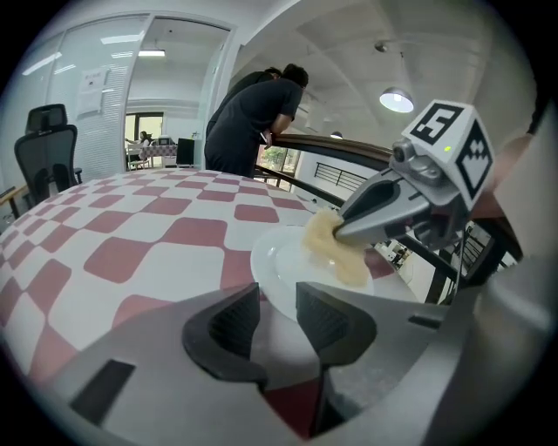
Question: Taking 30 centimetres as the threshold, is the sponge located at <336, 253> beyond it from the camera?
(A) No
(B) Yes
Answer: A

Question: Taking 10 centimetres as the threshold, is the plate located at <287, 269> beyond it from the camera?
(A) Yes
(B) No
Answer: A

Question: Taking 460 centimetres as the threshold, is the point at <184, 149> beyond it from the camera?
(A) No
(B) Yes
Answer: A

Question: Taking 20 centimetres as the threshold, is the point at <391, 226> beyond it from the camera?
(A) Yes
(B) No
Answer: B

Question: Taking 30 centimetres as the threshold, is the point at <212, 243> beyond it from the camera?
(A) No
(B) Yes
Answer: A

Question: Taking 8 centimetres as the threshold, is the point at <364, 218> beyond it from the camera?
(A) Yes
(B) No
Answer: A

